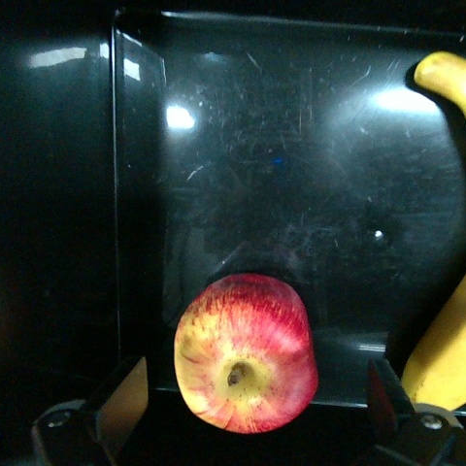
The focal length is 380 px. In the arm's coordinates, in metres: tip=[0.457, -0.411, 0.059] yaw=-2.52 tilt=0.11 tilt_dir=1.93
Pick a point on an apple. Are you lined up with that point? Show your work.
Apple: pixel (246, 351)
Going straight down, the gripper lands at: (257, 379)
Error right in the image ≈ -0.005 m
Error up in the image ≈ 0.014 m
Image right, in the arm's axes = (cos(yaw), sin(yaw)) = (cos(-2.52), sin(-2.52)) = (-0.813, -0.582)
Image up, in the arm's axes = (-sin(yaw), cos(yaw)) = (0.582, -0.813)
Move = error right × image right + error up × image up = -0.005 × (-0.813, -0.582) + 0.014 × (0.582, -0.813) = (0.012, -0.008) m
Goal = tip + move = (0.457, -0.411) + (0.012, -0.008) = (0.469, -0.419) m
Length of the move = √(0.012² + (-0.008)²) = 0.014 m
Lined up (within 0.02 m)? 0.014 < 0.02, so yes
